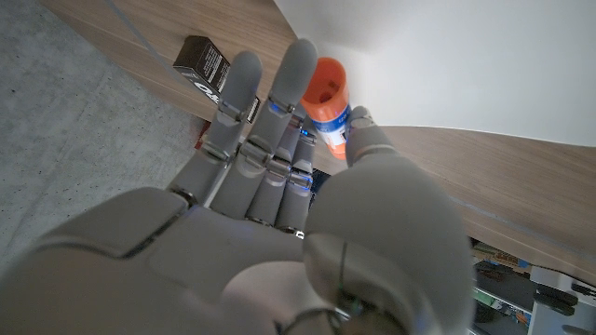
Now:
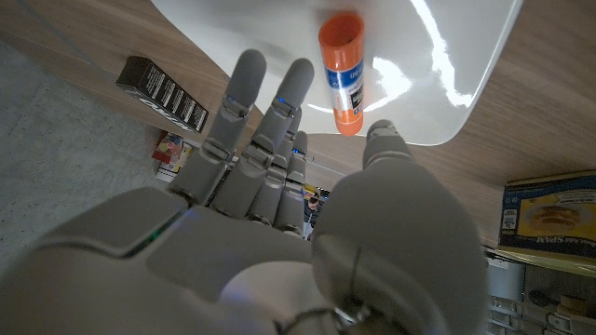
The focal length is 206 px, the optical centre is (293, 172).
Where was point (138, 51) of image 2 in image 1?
[197, 28]
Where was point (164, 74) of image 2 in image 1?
[221, 56]
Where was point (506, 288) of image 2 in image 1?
out of view
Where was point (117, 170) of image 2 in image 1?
[164, 159]
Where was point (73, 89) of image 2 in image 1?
[130, 79]
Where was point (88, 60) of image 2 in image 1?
[146, 45]
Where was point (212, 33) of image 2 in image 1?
out of view
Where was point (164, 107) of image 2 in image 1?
[219, 93]
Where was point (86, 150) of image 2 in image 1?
[139, 138]
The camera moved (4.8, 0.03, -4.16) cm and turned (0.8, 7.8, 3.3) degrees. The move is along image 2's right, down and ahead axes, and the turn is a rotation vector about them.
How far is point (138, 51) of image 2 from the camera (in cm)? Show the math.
Same point in image 1: (197, 28)
Lens distortion: small, but non-square pixels can throw off triangulation
Estimated depth ≈ 27.0 cm
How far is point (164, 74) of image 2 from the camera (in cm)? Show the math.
Same point in image 1: (221, 56)
Lens distortion: small, but non-square pixels can throw off triangulation
Estimated depth ≈ 29.9 cm
